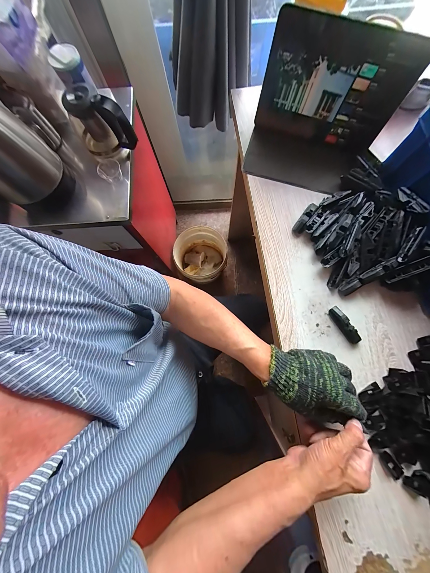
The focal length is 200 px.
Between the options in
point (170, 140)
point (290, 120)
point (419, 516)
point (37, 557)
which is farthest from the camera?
point (170, 140)

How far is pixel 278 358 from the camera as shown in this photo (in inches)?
12.89

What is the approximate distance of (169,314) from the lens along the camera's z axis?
1.184 ft

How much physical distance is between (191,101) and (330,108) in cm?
35.2

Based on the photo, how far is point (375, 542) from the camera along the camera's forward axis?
0.307m

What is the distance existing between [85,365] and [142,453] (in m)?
0.136

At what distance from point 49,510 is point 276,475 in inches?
10.18

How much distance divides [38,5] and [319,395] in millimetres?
826

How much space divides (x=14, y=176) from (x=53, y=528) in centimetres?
54.7

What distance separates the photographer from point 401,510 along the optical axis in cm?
31.3

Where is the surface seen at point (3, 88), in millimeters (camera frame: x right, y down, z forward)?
(-447, -419, 418)

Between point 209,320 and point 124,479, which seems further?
point 209,320

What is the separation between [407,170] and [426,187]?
5.5 cm

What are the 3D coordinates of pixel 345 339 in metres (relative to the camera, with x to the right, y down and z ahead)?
(0.245, 0.100, 0.371)

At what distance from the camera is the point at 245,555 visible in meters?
0.228

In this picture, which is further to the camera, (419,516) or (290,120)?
(290,120)

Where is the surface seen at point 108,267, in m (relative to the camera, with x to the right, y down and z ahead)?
(-0.144, -0.026, 0.266)

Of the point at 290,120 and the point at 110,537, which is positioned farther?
the point at 290,120

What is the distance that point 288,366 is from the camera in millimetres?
316

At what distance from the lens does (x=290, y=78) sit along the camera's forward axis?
383mm

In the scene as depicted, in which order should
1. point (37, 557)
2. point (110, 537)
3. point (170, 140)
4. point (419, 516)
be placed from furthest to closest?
point (170, 140)
point (419, 516)
point (110, 537)
point (37, 557)

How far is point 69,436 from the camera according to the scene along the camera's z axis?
6.67 inches

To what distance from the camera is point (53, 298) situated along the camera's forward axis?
191 millimetres
